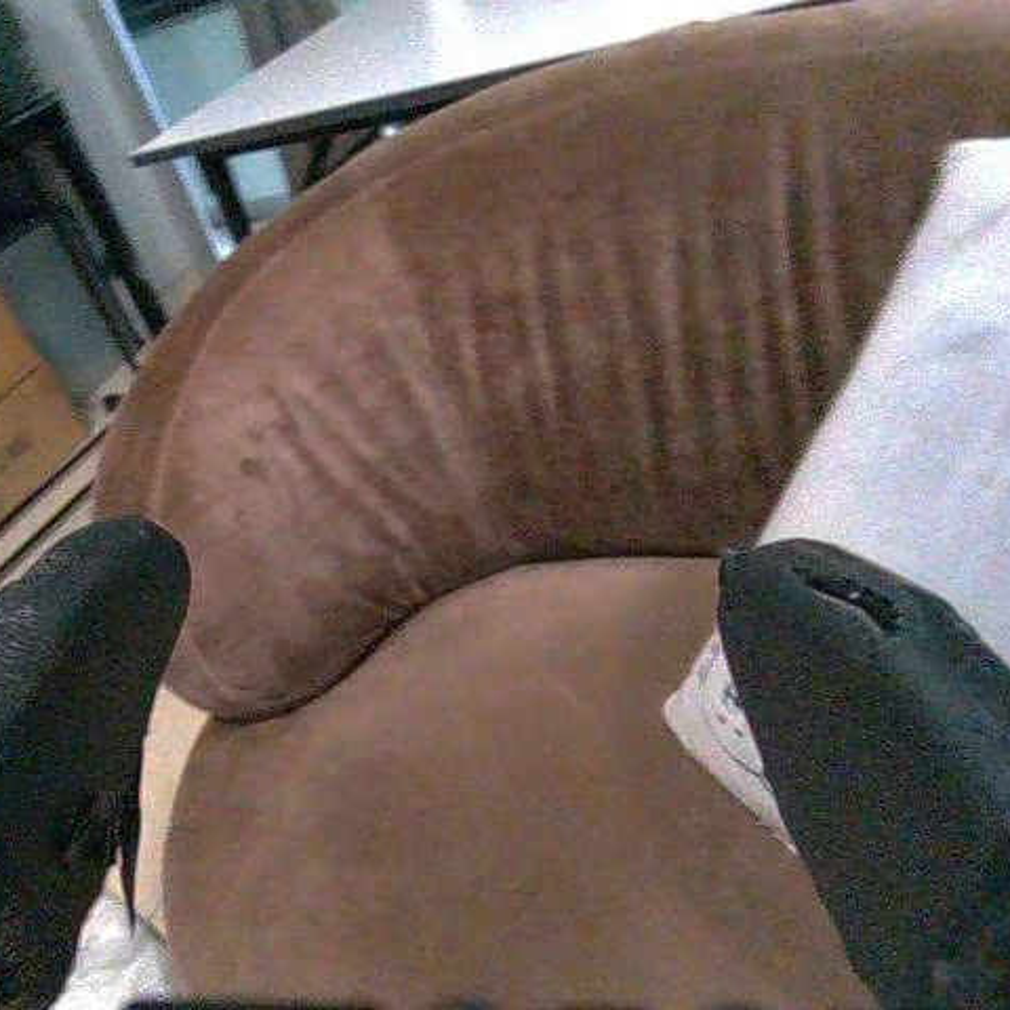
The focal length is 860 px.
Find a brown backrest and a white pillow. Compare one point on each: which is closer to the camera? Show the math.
Brown backrest: pixel (558, 327), depth ≈ 66.0 cm
White pillow: pixel (924, 468), depth ≈ 39.0 cm
Depths: 39.0 < 66.0
Answer: white pillow
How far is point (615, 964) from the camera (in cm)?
47.4
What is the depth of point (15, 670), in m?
0.07
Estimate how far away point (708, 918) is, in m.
0.48
